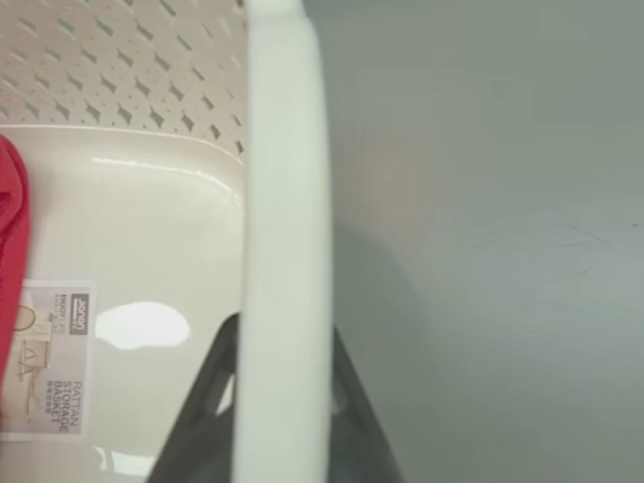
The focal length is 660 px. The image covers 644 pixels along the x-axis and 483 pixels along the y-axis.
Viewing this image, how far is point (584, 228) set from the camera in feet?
0.86

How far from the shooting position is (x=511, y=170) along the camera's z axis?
26.7cm

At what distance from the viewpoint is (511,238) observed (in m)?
0.26

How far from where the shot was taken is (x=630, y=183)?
0.865 ft

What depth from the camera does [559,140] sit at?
268mm

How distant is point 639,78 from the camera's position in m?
0.27

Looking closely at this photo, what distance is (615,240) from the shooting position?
0.851 feet

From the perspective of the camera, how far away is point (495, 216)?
26.4cm
